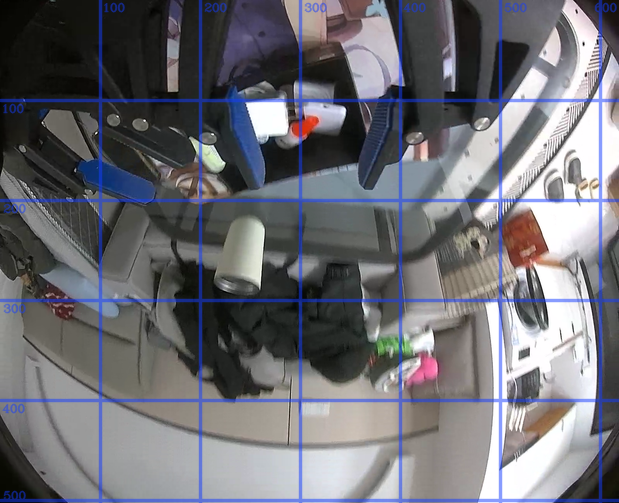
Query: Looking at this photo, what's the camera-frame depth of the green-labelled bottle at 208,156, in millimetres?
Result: 219mm
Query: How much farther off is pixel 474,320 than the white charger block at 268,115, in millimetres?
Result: 887mm
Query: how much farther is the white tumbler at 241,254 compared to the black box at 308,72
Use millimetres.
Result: 195mm
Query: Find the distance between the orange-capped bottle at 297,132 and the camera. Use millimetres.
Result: 234mm
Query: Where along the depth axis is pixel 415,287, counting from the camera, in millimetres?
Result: 777mm
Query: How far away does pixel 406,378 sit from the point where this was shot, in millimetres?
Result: 1124mm
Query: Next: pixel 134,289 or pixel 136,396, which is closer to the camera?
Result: pixel 134,289
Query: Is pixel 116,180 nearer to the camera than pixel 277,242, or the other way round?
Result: pixel 116,180
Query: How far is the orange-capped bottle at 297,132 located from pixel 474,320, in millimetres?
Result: 1419mm
